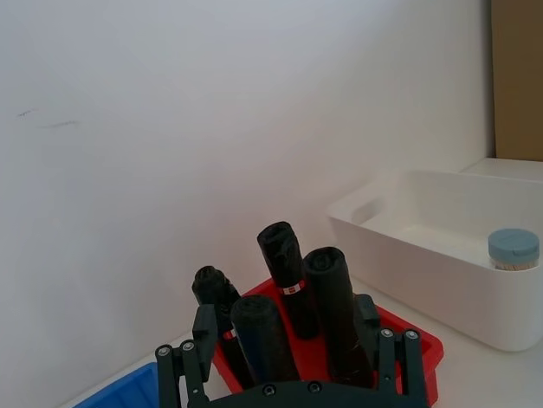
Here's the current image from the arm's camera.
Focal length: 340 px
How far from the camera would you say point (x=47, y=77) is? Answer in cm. approximately 39.3 cm
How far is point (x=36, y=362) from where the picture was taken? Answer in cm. approximately 43.5 cm
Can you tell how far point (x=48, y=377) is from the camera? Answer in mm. approximately 444 mm
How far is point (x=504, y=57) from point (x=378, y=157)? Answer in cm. approximately 38.1 cm
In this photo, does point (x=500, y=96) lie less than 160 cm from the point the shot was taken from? yep
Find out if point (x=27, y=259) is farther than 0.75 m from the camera nope
